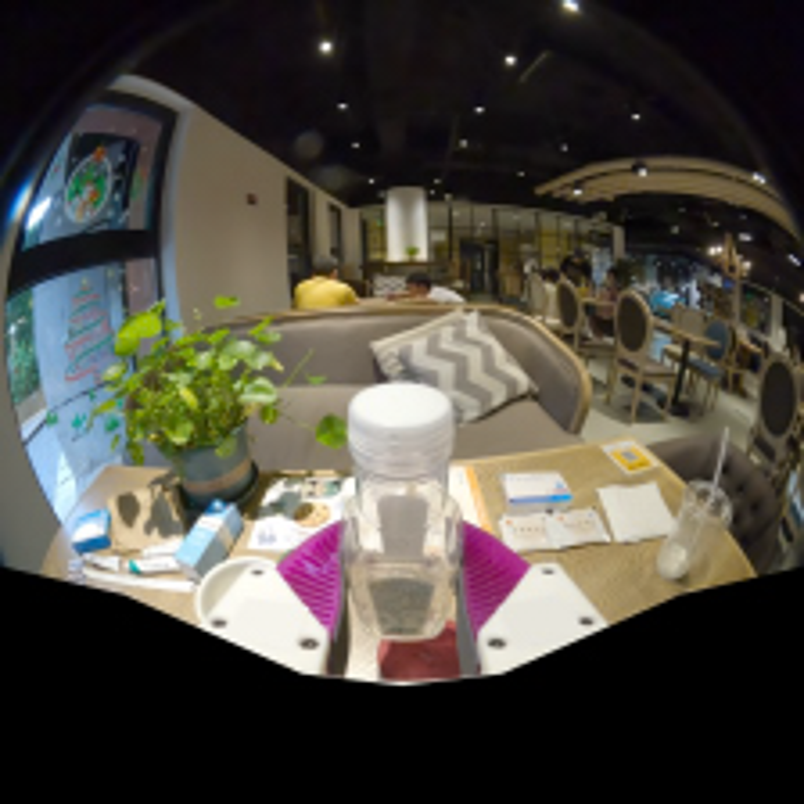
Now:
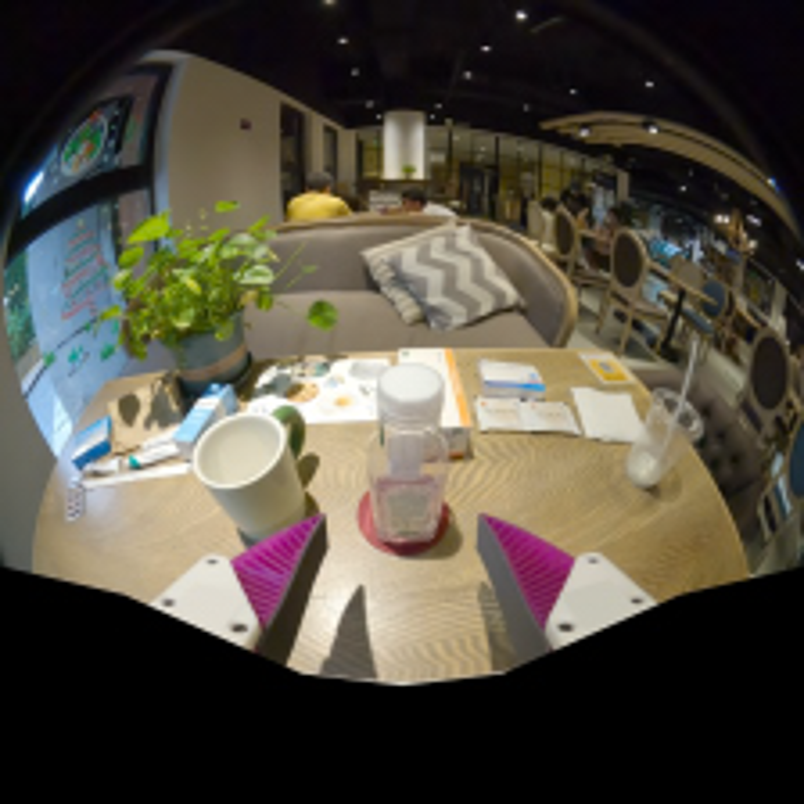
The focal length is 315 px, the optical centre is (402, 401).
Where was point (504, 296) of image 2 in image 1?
[516, 383]
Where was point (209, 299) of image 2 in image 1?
[209, 409]
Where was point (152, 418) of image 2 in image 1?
[152, 523]
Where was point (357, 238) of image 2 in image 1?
[364, 329]
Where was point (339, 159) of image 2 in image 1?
[344, 240]
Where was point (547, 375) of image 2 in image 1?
[572, 479]
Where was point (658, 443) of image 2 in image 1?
[690, 533]
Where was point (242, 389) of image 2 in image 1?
[247, 507]
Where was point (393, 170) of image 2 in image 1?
[396, 252]
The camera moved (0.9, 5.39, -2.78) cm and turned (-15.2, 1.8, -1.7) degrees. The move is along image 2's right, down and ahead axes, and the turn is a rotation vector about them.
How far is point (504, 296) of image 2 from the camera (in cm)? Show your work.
Same point in image 1: (516, 383)
Lens distortion: too large to triangulate
Depth ~ 111.9 cm
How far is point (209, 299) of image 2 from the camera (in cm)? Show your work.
Same point in image 1: (209, 409)
Lens distortion: too large to triangulate
Depth ~ 35.3 cm
